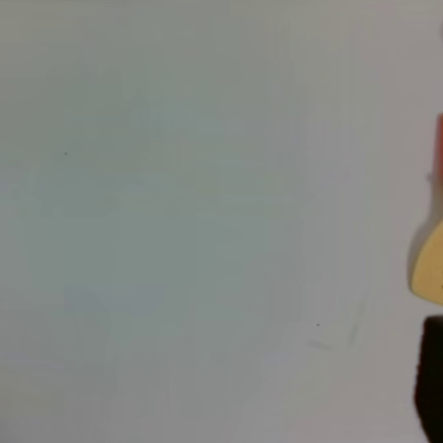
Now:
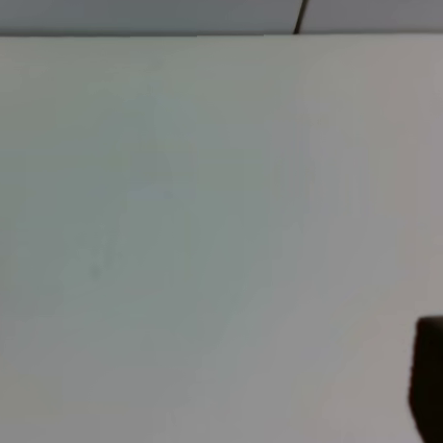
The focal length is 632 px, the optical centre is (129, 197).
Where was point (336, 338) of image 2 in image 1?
[288, 188]
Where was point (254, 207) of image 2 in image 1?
[211, 100]
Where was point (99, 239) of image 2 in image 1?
[70, 125]
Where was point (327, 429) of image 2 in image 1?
[283, 254]
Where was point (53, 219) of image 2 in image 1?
[28, 112]
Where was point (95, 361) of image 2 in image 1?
[65, 211]
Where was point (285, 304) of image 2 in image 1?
[241, 166]
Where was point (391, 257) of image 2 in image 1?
[335, 131]
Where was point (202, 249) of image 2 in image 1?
[165, 130]
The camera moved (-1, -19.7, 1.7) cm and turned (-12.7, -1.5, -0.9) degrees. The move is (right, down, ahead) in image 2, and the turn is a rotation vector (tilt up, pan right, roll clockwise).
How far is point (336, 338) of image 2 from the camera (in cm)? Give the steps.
In image 1: (288, 188)
Lens distortion: small
Corrected for the turn = (288, 188) rotated by (12.7, 1.5, 0.9) degrees = (312, 47)
Disparity in y = 47 − 338 = -291 px
Pixels from centre = 47 − 197 = -150 px
Depth = (focal length × move down − pixels from centre × move ahead) / disparity = (632 × (-19.7) − (-150) × 1.7) / (-291) = (-12450.4 − (-255)) / (-291) = -12195.4 / (-291) = 41.9 cm
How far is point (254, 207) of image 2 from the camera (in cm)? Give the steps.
In image 1: (211, 100)
Lens distortion: small
Corrected for the turn = (211, 100) rotated by (12.7, 1.5, 0.9) degrees = (236, -50)
Disparity in y = -50 − 207 = -257 px
Pixels from centre = -50 − 197 = -247 px
Depth = (focal length × move down − pixels from centre × move ahead) / disparity = (632 × (-19.7) − (-247) × 1.7) / (-257) = (-12450.4 − (-419.9)) / (-257) = -12030.5 / (-257) = 46.8 cm
